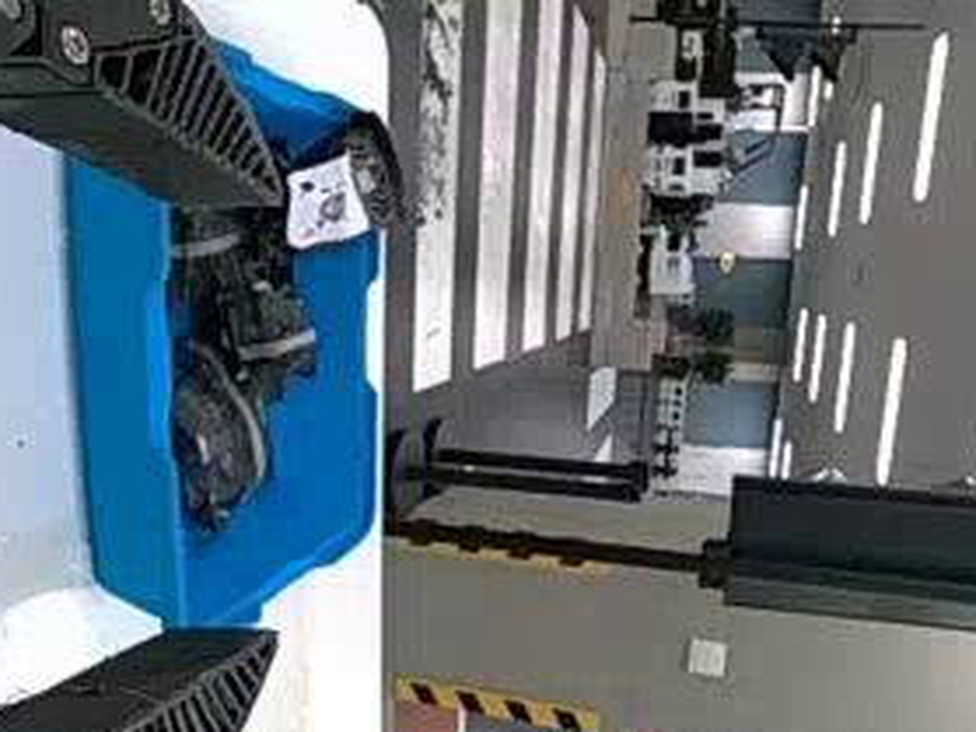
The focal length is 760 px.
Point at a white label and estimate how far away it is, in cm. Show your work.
Pixel: (327, 215)
Edges: (307, 168), (333, 241)
Size in the image = √((333 - 307)² + (241 - 168)²) = 77 px
Physical size ≈ 4.8 cm
Distance = focal length × physical size / size in the image = 760 × 4.8 / 77 = 47.4 cm
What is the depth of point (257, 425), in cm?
49.6
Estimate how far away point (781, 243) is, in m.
10.561
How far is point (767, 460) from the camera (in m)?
10.977
